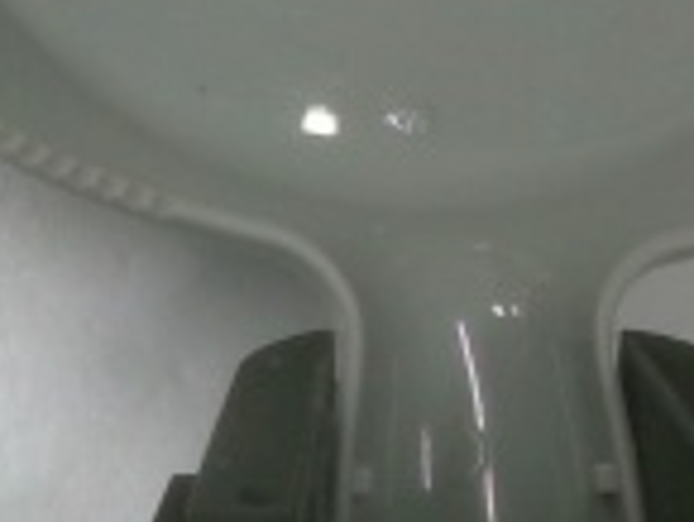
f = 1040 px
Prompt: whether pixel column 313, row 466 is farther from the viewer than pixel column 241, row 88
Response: no

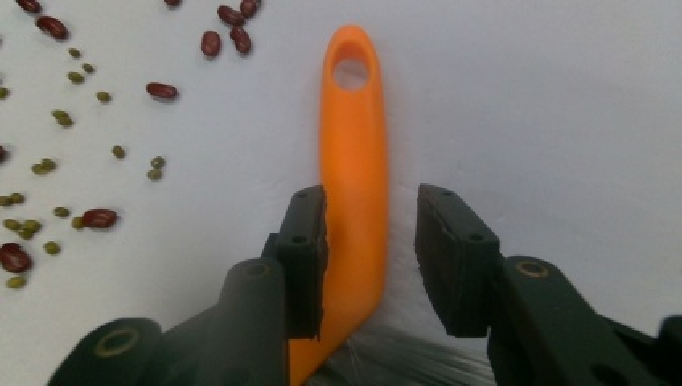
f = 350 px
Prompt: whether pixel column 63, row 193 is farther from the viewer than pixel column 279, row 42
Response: no

